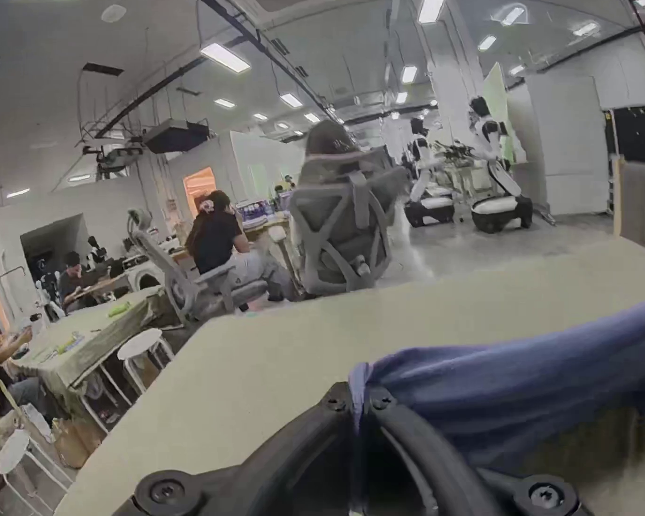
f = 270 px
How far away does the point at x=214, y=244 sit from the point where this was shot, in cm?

approx. 163.7cm

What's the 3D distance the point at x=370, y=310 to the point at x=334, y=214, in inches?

approx. 16.1in

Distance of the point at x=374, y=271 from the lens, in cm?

approx. 126.6cm

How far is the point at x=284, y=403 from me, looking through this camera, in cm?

approx. 55.4cm

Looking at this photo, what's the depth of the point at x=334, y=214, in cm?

approx. 104.6cm

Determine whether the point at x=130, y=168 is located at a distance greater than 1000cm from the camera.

nope

